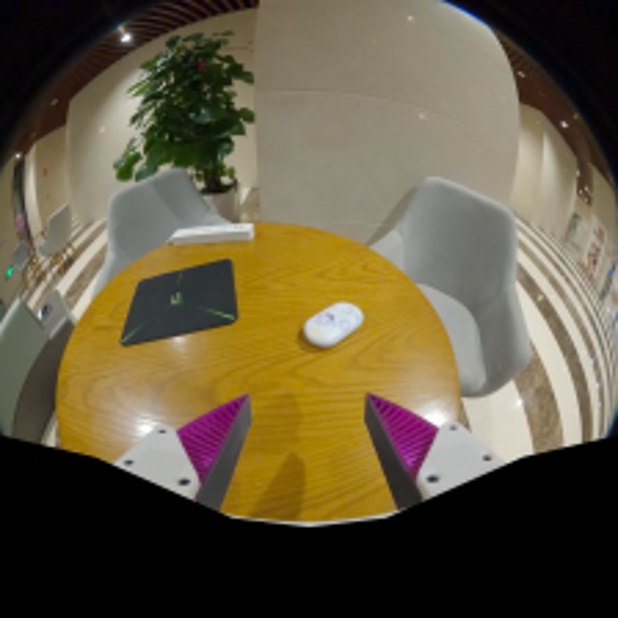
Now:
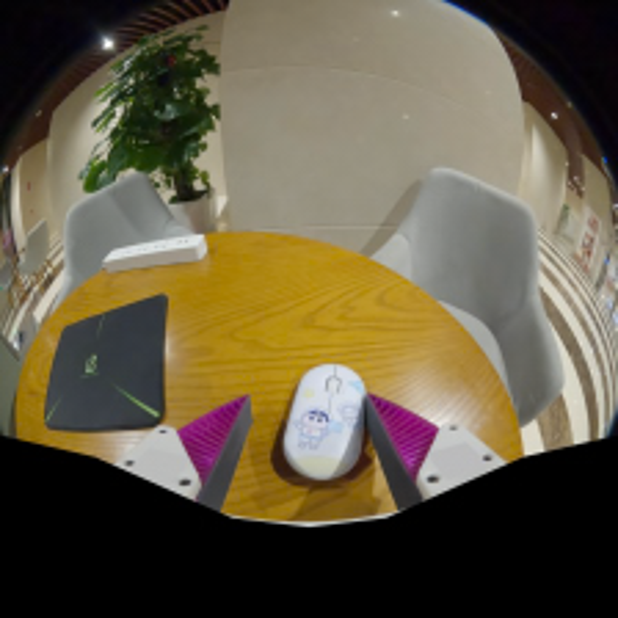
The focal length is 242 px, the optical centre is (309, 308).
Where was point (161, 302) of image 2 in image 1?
[228, 263]
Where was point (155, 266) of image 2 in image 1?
[217, 242]
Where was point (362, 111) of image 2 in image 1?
[369, 130]
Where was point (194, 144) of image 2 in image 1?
[227, 146]
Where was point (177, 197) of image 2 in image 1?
[207, 189]
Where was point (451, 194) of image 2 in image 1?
[439, 199]
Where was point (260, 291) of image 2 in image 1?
[292, 259]
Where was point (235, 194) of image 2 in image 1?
[266, 192]
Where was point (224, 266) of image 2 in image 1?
[268, 245]
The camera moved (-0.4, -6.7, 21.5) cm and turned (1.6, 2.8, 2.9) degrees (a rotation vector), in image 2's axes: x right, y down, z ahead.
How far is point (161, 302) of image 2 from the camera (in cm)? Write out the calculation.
Same point in image 1: (228, 263)
Lens distortion: too large to triangulate
Depth by eye ≈ 29.2 cm
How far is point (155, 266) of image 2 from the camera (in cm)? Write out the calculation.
Same point in image 1: (217, 242)
Lens distortion: too large to triangulate
Depth by eye ≈ 36.4 cm
